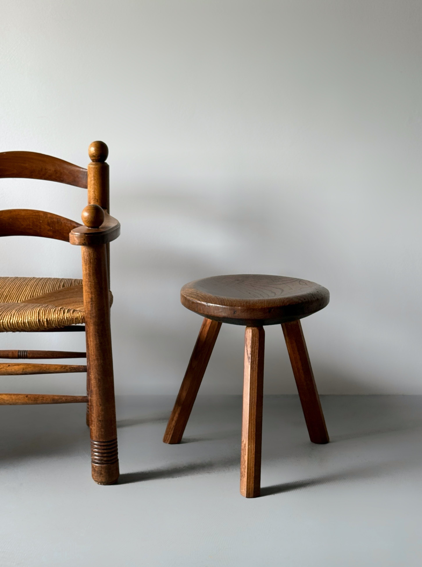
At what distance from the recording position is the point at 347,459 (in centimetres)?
124

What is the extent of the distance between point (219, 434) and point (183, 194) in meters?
0.71

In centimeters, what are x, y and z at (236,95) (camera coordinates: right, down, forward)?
(7, -55, 148)

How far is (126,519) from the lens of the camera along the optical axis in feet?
3.29

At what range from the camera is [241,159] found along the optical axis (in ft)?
4.99

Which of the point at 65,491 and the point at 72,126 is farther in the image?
the point at 72,126

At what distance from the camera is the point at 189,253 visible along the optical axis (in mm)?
1566

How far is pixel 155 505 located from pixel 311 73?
4.05ft

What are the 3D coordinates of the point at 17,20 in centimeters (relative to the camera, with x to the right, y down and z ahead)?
(-55, -74, 142)

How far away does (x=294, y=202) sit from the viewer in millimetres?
1554

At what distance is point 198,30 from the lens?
144 centimetres

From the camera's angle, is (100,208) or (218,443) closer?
(100,208)

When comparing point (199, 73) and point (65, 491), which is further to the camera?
point (199, 73)

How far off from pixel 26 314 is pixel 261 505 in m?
0.63

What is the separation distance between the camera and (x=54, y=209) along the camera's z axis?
1519 mm

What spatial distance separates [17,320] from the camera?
1.02 m

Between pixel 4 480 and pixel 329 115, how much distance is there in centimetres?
131

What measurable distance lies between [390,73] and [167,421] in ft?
3.98

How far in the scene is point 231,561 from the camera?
0.90 meters

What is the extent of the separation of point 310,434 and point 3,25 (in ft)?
4.64

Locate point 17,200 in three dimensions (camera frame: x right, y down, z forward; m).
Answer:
(-0.58, -0.25, 1.51)
